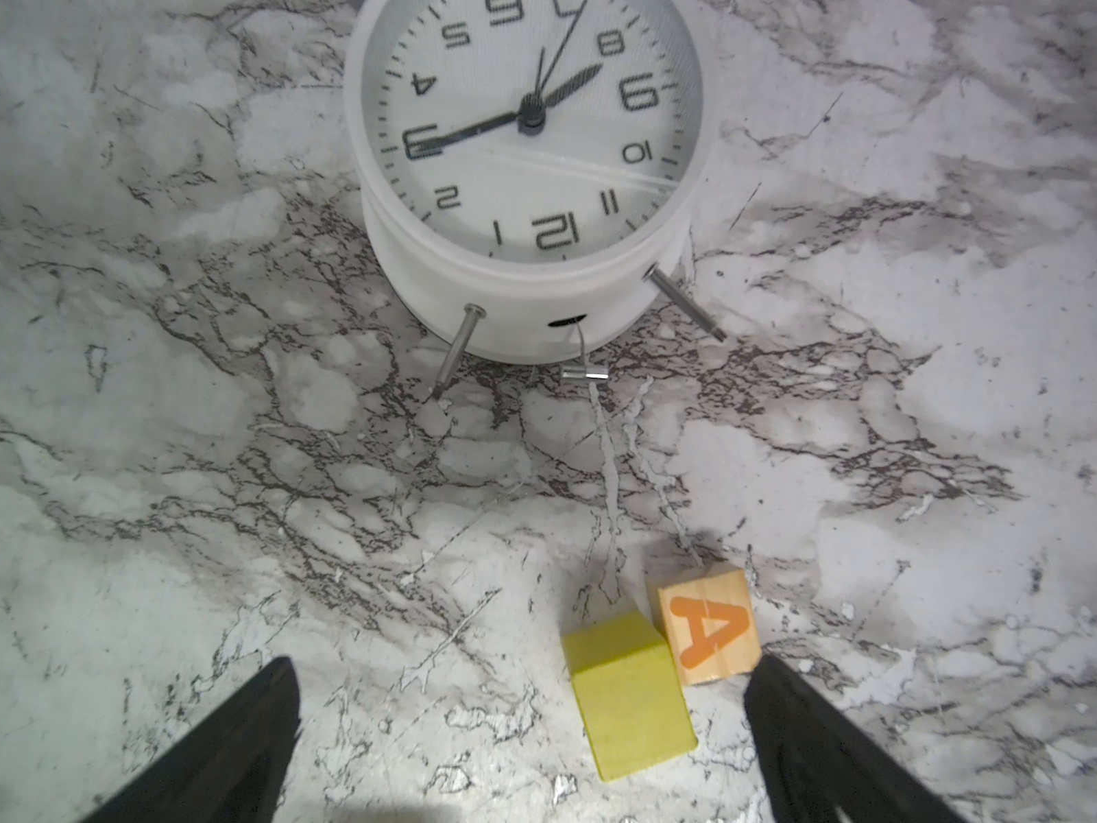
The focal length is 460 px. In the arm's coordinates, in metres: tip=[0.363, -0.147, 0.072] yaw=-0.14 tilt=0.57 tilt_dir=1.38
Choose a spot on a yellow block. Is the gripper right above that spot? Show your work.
Yellow block: pixel (629, 695)
Going straight down, the gripper lands at: (508, 597)
Offset right in the picture ~ 0.034 m
Offset up in the picture ~ -0.018 m
Picture right, in the arm's axes = (cos(yaw), sin(yaw)) = (cos(-0.14), sin(-0.14)) = (0.990, -0.140)
Picture up, in the arm's axes = (-sin(yaw), cos(yaw)) = (0.140, 0.990)
Move = offset right * picture right + offset up * picture up = 0.034 * (0.990, -0.140) + (-0.018) * (0.140, 0.990) = (0.031, -0.023) m
Target = tip + move = (0.363, -0.147) + (0.031, -0.023) = (0.394, -0.170) m
Length of the move = sqrt(0.031**2 + (-0.023)**2) = 0.039 m
Lined up (within 0.02 m)? 0.039 >= 0.02, so no
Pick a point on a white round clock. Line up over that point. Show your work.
White round clock: pixel (526, 163)
Going straight down, the gripper lands at: (508, 597)
Offset right in the picture ~ 0.005 m
Offset up in the picture ~ 0.123 m
Picture right, in the arm's axes = (cos(yaw), sin(yaw)) = (cos(-0.14), sin(-0.14)) = (0.990, -0.140)
Picture up, in the arm's axes = (-sin(yaw), cos(yaw)) = (0.140, 0.990)
Move = offset right * picture right + offset up * picture up = 0.005 * (0.990, -0.140) + 0.123 * (0.140, 0.990) = (0.022, 0.121) m
Target = tip + move = (0.363, -0.147) + (0.022, 0.121) = (0.385, -0.026) m
Length of the move = sqrt(0.022**2 + 0.121**2) = 0.123 m
Lined up before moving (within 0.02 m)? 0.123 >= 0.02, so no
